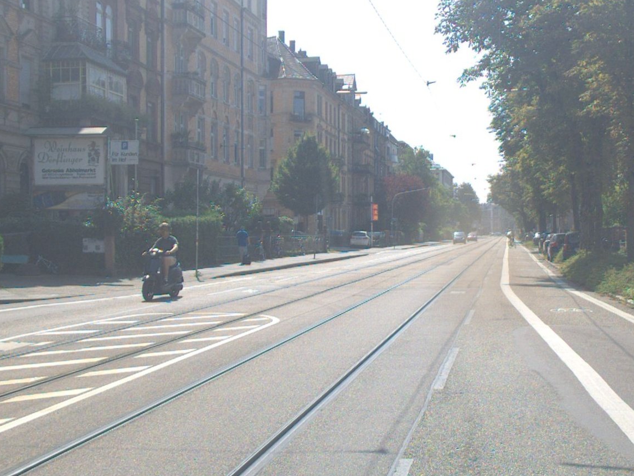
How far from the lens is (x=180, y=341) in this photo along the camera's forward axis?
42.5 feet

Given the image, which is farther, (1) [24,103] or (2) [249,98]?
(2) [249,98]

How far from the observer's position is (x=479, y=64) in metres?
36.2

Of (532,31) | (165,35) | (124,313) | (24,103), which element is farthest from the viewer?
(165,35)

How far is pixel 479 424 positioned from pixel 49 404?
153 inches

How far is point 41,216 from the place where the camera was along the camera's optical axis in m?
31.2

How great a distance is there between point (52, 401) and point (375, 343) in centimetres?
502

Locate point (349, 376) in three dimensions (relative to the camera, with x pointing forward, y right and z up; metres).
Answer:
(9.57, 0.35, -1.41)

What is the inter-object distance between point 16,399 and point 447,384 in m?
4.08

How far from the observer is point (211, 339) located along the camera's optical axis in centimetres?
1309

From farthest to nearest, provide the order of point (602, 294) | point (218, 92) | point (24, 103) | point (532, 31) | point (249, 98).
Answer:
1. point (249, 98)
2. point (218, 92)
3. point (24, 103)
4. point (532, 31)
5. point (602, 294)

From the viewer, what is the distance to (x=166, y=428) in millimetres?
7158

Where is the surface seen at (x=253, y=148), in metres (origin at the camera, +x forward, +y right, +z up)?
(66.85, -4.72, 6.33)

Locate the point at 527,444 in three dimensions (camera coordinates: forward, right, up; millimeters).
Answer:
(6352, 1513, -1416)

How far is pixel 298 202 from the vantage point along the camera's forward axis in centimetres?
7144

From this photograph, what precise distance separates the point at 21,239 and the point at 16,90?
7.85 meters

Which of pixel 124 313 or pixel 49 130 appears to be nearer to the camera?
pixel 124 313

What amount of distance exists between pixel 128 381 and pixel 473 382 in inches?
141

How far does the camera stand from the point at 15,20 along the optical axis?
3541 cm

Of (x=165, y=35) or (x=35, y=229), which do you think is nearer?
(x=35, y=229)

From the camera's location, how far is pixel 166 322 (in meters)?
15.7

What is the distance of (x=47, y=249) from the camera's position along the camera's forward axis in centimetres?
3024

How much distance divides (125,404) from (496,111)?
229 feet
